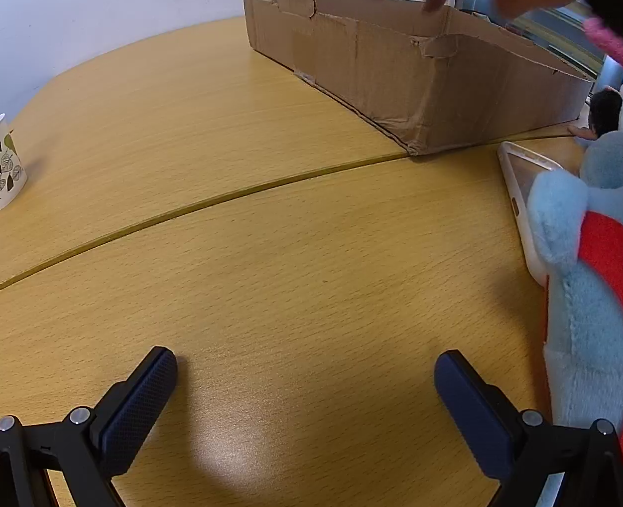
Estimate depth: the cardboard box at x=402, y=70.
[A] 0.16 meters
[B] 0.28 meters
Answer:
[A] 0.16 meters
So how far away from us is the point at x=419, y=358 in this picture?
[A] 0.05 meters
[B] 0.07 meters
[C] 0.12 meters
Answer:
[C] 0.12 meters
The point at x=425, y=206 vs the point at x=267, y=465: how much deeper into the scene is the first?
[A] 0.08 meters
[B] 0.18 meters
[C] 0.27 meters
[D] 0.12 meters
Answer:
[A] 0.08 meters
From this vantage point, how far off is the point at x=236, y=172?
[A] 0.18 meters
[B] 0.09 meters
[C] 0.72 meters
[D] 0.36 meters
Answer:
[A] 0.18 meters
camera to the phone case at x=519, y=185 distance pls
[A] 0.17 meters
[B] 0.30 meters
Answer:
[A] 0.17 meters
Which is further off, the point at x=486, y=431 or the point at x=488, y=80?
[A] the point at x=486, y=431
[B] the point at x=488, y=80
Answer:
[B] the point at x=488, y=80
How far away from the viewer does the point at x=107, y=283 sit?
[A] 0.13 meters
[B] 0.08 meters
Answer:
[A] 0.13 meters
